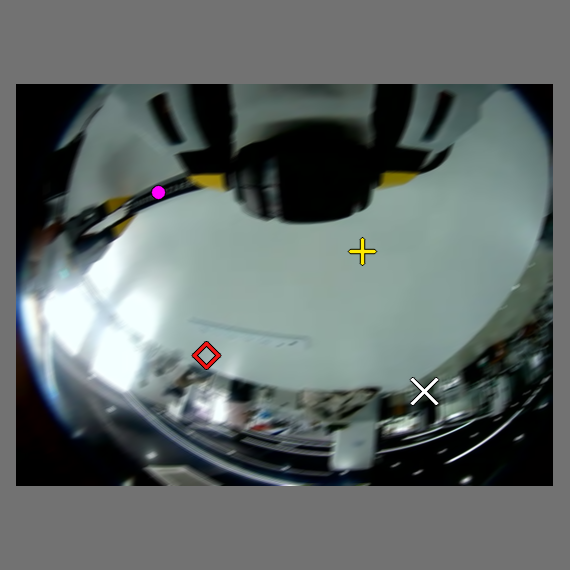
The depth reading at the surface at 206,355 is 24 inches.
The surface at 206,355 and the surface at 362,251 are 28 inches apart.
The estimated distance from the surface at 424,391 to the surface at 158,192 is 223 inches.
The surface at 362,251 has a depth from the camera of 7 inches.
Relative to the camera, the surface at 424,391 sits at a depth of 118 inches.
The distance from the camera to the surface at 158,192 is 6 inches.
